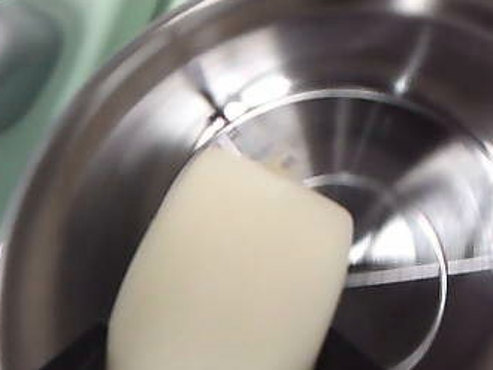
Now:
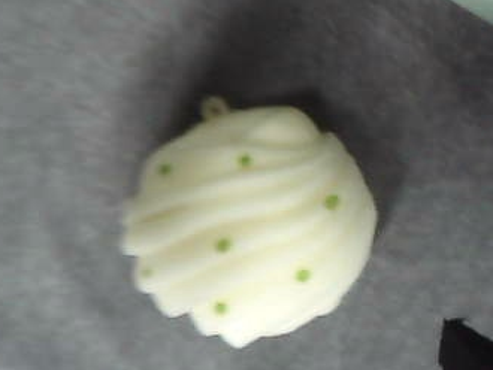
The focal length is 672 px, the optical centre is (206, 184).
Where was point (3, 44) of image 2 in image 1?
out of view
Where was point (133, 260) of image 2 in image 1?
out of view
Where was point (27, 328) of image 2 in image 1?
out of view
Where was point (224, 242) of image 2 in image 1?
out of view
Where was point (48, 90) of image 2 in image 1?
out of view
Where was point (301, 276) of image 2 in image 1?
out of view
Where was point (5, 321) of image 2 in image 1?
out of view
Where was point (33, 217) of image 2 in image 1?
out of view
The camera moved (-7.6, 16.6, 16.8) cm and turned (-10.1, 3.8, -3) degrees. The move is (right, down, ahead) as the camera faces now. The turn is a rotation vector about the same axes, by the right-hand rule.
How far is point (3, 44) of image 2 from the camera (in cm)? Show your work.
Match in image 1: out of view, so can't triangulate
Depth ≈ 16.7 cm
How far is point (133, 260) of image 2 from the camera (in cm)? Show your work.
Match in image 1: out of view, so can't triangulate
Depth ≈ 18.0 cm
